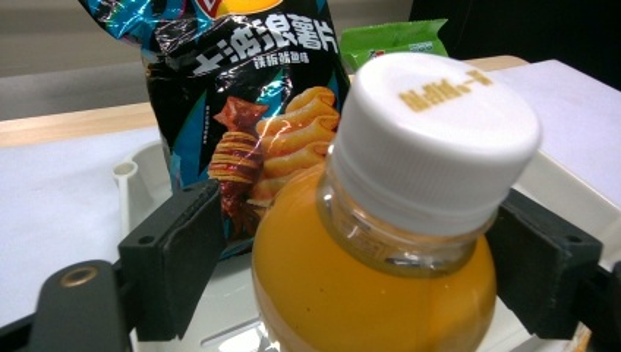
- Depth reading at the spot at pixel (x=573, y=116)?
- 0.392 m
- depth of the spot at pixel (x=245, y=191)
- 0.177 m
- Camera-to-spot at pixel (x=180, y=66) range?
- 0.190 m
- So how far away from us is the spot at pixel (x=125, y=28) in this picture?
- 0.191 m
- What distance separates the spot at pixel (x=295, y=154) from the camera?
- 0.184 m
- Report the depth value at the spot at pixel (x=18, y=62).
- 1.076 m
- Distance of the spot at pixel (x=84, y=254) from camera < 0.1 m?
- no
